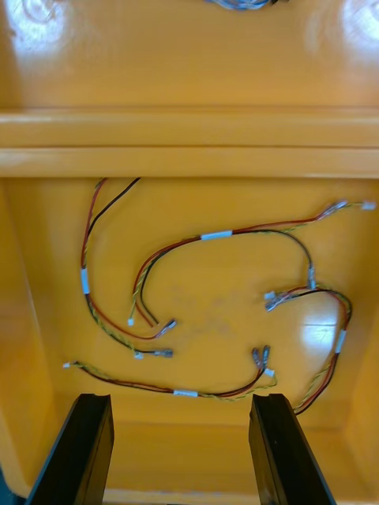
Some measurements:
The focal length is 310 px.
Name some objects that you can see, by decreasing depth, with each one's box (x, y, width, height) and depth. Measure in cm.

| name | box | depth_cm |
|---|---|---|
| wire harness | [207, 0, 69, 11] | 18.2 |
| yellow plastic bin | [0, 0, 379, 505] | 15.1 |

